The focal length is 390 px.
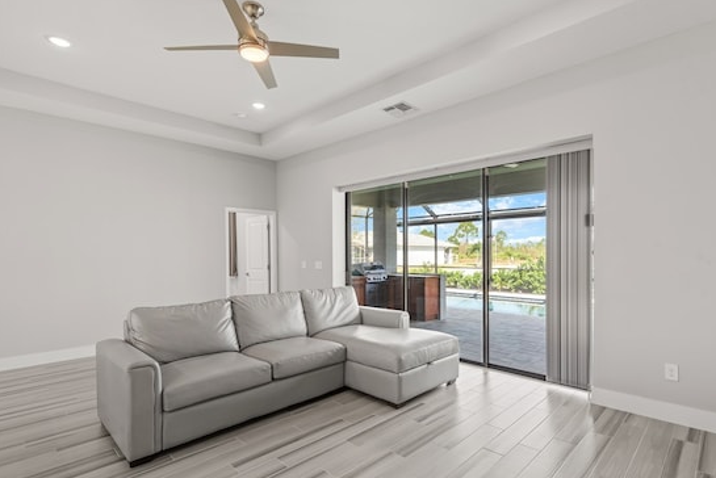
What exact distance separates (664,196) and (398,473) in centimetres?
268

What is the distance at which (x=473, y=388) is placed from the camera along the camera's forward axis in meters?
3.56

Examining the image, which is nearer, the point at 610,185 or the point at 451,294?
the point at 610,185

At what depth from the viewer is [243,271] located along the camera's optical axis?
7.58 m

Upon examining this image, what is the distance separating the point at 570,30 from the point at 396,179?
2646mm

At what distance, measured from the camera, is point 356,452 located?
2.49m

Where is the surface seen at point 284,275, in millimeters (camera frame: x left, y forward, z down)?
(1214, 6636, 598)

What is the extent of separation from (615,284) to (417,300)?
2.45 m

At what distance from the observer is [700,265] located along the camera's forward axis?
2663mm

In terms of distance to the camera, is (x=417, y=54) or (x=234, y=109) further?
(x=234, y=109)

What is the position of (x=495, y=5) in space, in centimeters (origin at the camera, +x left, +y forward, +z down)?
(-100, 277, -168)

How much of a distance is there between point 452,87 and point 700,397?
10.3ft

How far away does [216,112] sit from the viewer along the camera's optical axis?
16.5 feet

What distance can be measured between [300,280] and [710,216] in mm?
5082

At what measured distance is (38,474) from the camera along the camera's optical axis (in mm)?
2328

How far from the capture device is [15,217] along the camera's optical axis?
4464mm

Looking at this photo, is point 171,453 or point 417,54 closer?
point 171,453

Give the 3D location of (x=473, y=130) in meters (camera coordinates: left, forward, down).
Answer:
(-1.21, 4.04, -1.13)

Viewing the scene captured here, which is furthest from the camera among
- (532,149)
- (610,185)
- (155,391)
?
(532,149)

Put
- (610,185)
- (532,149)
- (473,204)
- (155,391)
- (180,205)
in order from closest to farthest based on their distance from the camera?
(155,391), (610,185), (532,149), (473,204), (180,205)

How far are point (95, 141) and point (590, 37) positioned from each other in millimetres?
5401

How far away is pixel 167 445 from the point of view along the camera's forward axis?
2499mm

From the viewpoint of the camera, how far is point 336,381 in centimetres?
345
